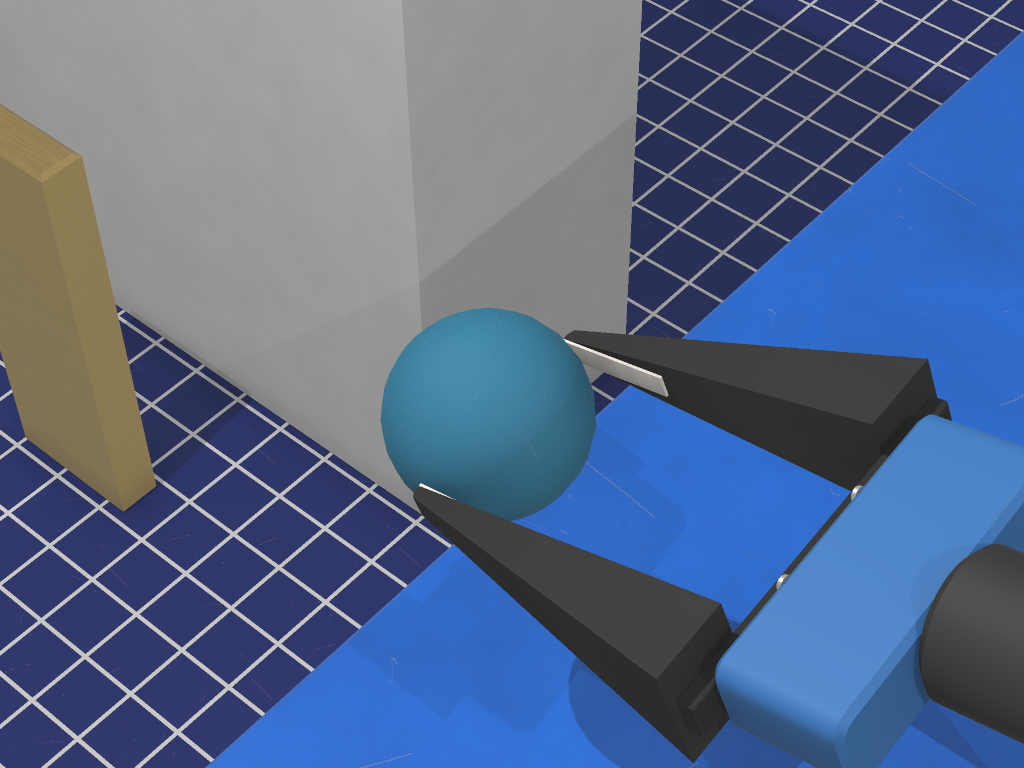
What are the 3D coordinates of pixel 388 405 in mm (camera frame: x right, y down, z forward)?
(-37, 7, 585)

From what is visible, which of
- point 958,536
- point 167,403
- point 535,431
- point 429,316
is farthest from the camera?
point 167,403

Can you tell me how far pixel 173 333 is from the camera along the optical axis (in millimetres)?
1796

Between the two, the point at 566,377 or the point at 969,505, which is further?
the point at 566,377

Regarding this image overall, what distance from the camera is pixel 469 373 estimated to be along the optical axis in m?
0.568

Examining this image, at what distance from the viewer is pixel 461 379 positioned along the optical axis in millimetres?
568

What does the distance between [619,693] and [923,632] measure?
3.55 inches

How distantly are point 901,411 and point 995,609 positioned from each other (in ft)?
0.270

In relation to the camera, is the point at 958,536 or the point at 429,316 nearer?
the point at 958,536

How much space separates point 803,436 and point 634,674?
0.311ft

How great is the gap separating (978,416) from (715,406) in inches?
8.56

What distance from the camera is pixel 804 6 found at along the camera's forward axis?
216.4 centimetres

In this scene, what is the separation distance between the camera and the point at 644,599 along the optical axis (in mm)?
504

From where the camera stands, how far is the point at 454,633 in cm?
68.4

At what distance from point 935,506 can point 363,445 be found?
3.911 feet

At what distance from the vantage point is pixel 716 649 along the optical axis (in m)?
0.497

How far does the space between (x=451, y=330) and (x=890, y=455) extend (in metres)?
0.140

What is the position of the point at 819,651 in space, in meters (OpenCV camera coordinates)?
(0.076, 0.066, 0.477)

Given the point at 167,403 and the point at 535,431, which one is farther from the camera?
the point at 167,403

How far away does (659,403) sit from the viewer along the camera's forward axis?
0.757m

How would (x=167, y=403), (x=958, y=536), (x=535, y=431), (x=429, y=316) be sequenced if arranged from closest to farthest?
(x=958, y=536) → (x=535, y=431) → (x=429, y=316) → (x=167, y=403)

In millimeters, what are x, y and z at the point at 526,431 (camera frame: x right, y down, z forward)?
(4, 14, 568)

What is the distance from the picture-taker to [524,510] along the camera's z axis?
23.07 inches
